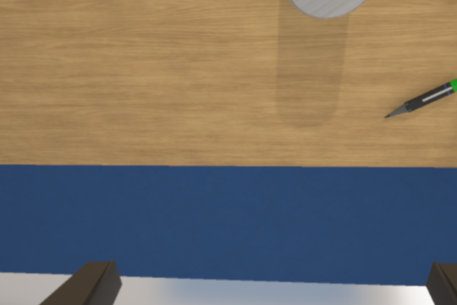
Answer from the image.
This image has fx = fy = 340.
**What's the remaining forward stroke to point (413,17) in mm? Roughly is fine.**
Roughly 355 mm.

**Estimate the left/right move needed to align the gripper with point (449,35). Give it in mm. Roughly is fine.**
Right 217 mm.

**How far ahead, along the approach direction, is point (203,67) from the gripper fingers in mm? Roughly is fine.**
Roughly 394 mm.

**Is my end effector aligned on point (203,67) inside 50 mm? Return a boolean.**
False

